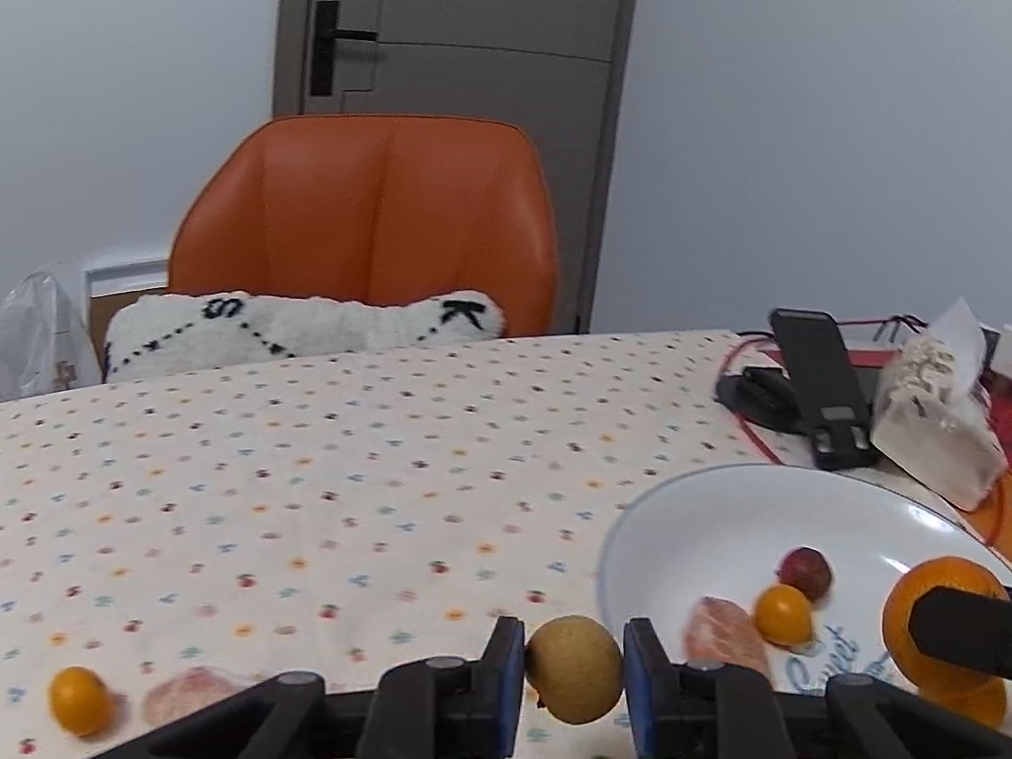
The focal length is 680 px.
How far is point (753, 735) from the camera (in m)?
0.08
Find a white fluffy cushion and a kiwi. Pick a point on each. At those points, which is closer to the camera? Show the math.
White fluffy cushion: at (167, 332), depth ≈ 62.9 cm
Kiwi: at (572, 660), depth ≈ 14.0 cm
Comparison: 14.0 < 62.9
Answer: kiwi
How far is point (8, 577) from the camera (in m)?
0.24
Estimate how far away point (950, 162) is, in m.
0.81
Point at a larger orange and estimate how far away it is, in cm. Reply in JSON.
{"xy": [82, 705], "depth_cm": 18.0}
